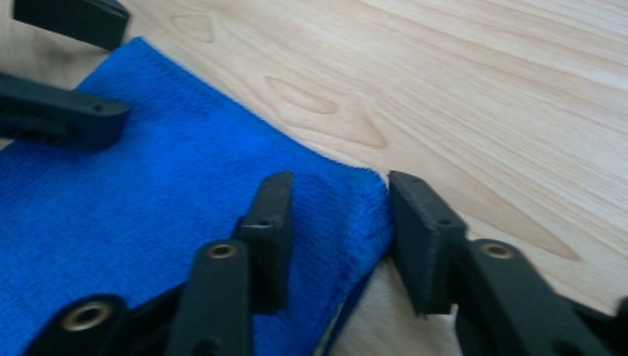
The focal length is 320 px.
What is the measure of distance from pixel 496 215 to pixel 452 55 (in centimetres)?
7.4

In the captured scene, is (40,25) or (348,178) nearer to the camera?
(348,178)

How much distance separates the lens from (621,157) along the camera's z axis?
11.5 centimetres

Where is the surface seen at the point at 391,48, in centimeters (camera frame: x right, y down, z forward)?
(3.6, -5.9, 14.6)

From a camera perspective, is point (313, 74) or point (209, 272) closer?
point (209, 272)

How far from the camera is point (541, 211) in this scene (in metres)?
0.11

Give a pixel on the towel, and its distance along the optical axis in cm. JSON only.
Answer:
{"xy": [147, 200], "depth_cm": 10.1}

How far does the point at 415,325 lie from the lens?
0.320 ft

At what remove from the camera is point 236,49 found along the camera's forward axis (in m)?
0.15

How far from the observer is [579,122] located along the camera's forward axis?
0.402 ft

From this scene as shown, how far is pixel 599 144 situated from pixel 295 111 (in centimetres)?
11.5

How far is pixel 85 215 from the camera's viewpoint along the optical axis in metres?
0.10

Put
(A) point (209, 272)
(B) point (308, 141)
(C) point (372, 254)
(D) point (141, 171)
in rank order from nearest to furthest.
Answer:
(A) point (209, 272) → (C) point (372, 254) → (D) point (141, 171) → (B) point (308, 141)

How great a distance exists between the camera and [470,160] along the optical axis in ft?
0.39

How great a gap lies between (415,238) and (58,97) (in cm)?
12.1

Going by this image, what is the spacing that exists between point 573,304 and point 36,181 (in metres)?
0.15

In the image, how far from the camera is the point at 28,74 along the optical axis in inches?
6.20

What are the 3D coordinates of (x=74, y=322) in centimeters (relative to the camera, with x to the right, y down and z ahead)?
(-4.0, 2.4, 5.4)
